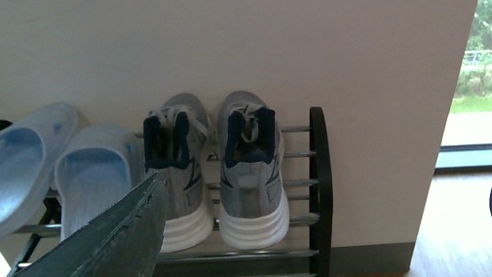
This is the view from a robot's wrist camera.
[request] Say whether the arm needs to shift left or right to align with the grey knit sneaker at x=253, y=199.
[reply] Left
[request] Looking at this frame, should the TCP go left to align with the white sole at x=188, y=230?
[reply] Yep
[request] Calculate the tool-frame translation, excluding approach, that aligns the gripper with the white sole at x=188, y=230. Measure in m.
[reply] Left: 0.137 m / down: 0.289 m
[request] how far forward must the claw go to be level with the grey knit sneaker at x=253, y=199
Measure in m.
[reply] 0.247 m
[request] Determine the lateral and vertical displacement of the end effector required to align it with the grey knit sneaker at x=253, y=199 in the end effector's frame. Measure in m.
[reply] Left: 0.059 m / down: 0.248 m
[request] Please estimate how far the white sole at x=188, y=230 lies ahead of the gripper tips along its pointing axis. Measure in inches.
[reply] 9.4 in
